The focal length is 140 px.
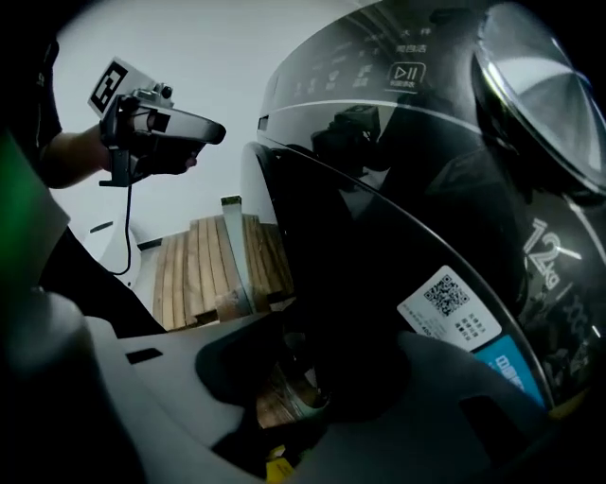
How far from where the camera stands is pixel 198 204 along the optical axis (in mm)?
1191

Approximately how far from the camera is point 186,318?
0.695m

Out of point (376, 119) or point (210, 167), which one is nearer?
point (376, 119)

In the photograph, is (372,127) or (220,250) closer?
(372,127)

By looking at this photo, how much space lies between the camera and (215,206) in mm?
1299

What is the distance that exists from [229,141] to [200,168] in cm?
35.0

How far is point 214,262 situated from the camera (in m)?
0.940

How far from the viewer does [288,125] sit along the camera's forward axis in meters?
0.127

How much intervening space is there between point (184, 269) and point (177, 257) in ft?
0.590

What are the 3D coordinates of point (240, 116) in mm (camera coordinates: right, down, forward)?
(-522, -1055, 902)

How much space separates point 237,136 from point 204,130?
1295 millimetres

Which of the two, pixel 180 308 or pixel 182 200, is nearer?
pixel 180 308

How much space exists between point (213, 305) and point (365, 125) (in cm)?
96.2

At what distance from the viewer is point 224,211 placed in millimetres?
1327

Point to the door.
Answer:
(379, 283)

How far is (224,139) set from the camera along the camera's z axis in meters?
0.966

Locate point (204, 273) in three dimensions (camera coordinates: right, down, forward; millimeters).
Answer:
(-684, 210, 857)

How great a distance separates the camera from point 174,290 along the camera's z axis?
797mm
